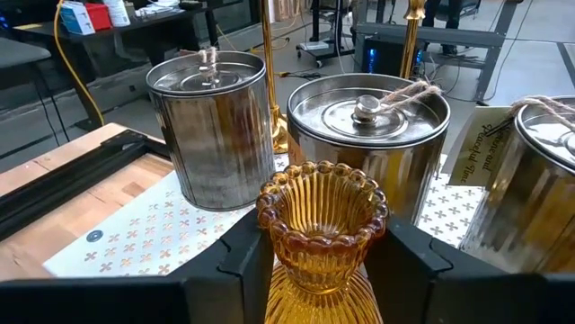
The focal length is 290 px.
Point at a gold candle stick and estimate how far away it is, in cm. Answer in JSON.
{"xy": [414, 16], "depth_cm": 16.9}
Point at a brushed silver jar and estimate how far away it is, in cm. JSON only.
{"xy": [208, 95], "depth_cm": 15.8}
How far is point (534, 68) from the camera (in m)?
3.107
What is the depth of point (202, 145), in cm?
17.5
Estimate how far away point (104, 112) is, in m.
2.789
